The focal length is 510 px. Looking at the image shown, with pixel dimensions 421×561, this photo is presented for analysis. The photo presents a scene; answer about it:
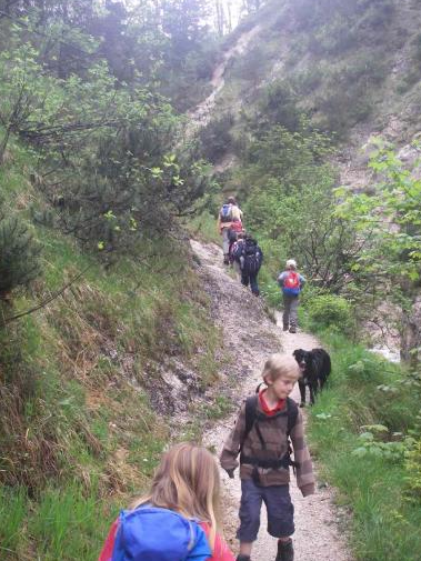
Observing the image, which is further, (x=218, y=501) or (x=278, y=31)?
(x=278, y=31)

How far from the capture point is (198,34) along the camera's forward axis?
33505mm

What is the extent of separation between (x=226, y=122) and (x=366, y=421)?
73.6 feet

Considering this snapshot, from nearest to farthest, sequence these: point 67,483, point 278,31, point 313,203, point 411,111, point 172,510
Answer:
1. point 172,510
2. point 67,483
3. point 313,203
4. point 411,111
5. point 278,31

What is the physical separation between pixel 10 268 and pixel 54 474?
1.66 metres

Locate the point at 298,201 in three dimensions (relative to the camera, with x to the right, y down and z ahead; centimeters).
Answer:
(324, -291, 1884)

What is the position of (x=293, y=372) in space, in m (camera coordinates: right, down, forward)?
(0.60, 0.66, 3.65)

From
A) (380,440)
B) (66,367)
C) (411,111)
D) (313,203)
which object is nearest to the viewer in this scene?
(66,367)

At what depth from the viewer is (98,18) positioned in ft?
56.2

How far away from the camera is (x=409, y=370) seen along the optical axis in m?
8.05

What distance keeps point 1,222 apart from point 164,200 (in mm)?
6406

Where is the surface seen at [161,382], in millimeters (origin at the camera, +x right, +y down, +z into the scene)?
(-678, 1417, 7029)

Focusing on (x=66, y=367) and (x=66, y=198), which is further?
(x=66, y=198)

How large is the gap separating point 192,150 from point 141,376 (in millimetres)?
6201

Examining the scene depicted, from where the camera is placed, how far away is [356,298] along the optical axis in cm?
1511

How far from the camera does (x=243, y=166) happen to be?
2402 centimetres

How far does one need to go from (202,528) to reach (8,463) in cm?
199

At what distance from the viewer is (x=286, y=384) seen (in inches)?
143

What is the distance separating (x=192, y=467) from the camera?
2.39 metres

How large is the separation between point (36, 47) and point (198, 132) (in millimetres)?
15790

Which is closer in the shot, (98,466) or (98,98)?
(98,466)

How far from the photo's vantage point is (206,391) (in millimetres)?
7773

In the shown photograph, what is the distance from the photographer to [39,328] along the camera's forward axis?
17.0 feet
